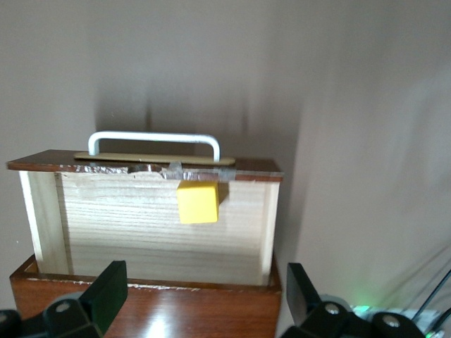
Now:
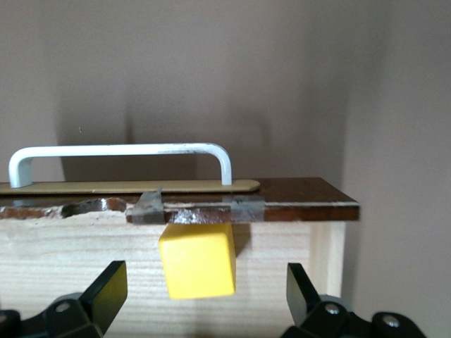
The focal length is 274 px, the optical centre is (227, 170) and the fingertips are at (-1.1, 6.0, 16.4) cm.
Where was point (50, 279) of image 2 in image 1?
[101, 213]
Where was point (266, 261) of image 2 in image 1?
[237, 207]
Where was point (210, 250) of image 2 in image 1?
[205, 195]
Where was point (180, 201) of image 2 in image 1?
[191, 168]
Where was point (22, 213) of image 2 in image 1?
[102, 170]
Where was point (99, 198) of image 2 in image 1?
[144, 164]
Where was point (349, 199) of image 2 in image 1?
[281, 170]
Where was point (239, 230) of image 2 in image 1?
[222, 187]
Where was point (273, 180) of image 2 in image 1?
[243, 159]
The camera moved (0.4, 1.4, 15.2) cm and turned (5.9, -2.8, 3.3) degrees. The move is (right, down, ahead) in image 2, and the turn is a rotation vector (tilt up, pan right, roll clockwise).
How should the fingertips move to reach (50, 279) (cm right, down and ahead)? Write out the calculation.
Match in image 1: (101, 213)
Lens distortion: small
Corrected for the turn = (101, 213) rotated by (-5.9, 2.8, -3.3) degrees = (118, 248)
Shift in x = 118 - 50 = 68 px
Pixels from centre = 118 - 227 = -109 px
Depth = (focal length × move right - pixels from centre × move ahead) / shift = (274 × 0.4 - (-109) × 15.2) / 68 = (109.6 - (-1656.8)) / 68 = 1766.4 / 68 = 26.0 cm
Right of the camera ≈ -17.0 cm
Down from the camera ≈ 10.6 cm
From the fingertips = (right, down, depth) - fingertips = (-17.0, 10.6, 26.0) - (-1.1, 6.0, 16.4) = (-15.9, 4.6, 9.6) cm
Between the fingers? no
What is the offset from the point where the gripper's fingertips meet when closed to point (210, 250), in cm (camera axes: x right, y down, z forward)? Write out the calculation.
Match in image 1: (205, 195)
Lens distortion: small
Corrected for the turn = (205, 195) rotated by (-5.9, 2.8, -3.3) degrees = (221, 225)
Shift in y = 225 - 250 = -25 px
Pixels from centre = 225 - 170 = 55 px
Depth = (focal length × move down - pixels from centre × move ahead) / shift = (274 × 1.4 - 55 × 15.2) / (-25) = (383.6 - 836) / (-25) = -452.4 / (-25) = 18.1 cm
Right of the camera = (x - centre x) × depth / focal length = (210 - 227) × 18.1 / 274 = -1.1 cm
Down from the camera = (y - centre y) × depth / focal length = (250 - 170) × 18.1 / 274 = 5.3 cm
From the fingertips = (right, down, depth) - fingertips = (-1.1, 5.3, 18.1) - (-1.1, 6.0, 16.4) = (0.0, -0.7, 1.7) cm
Between the fingers? no
